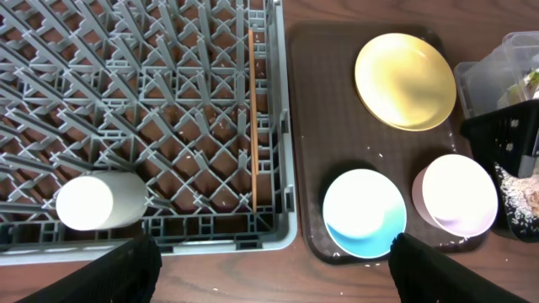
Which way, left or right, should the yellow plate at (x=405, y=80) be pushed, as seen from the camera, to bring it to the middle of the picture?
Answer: Left.
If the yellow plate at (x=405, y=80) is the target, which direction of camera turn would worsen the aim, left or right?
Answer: Left.
